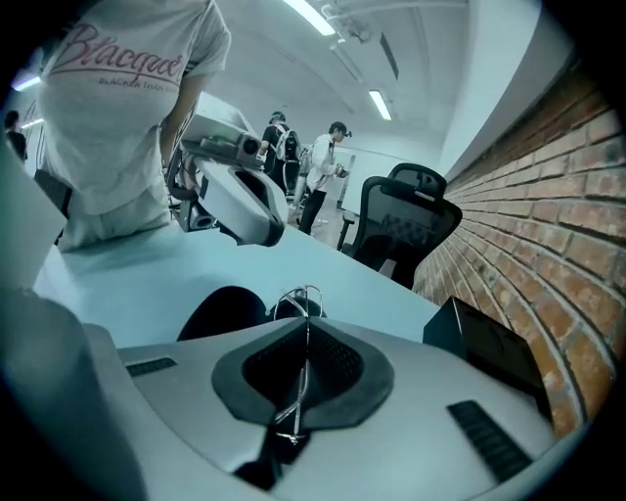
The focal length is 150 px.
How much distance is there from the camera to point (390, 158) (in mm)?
3588

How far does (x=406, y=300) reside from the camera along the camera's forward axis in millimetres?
280

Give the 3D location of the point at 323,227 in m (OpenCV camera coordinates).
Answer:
(0.245, -0.458, 3.249)

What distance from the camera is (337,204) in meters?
5.057

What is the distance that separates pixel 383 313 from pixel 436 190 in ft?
2.115

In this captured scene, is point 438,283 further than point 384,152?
No

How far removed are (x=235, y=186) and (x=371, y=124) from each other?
5.377 meters

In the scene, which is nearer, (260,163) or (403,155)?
(260,163)

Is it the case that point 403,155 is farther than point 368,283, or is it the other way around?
point 403,155

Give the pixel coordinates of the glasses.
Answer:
(300, 311)

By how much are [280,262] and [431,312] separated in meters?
0.357

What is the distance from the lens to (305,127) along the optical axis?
453.5 cm

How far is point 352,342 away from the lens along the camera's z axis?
0.067m

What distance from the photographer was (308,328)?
0.100 meters

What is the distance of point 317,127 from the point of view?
440.4cm

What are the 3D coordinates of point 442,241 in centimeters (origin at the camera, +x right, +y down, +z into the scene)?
(69.7, -3.7, 63.9)

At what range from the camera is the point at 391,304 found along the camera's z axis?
0.266m

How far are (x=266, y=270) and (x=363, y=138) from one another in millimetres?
5233
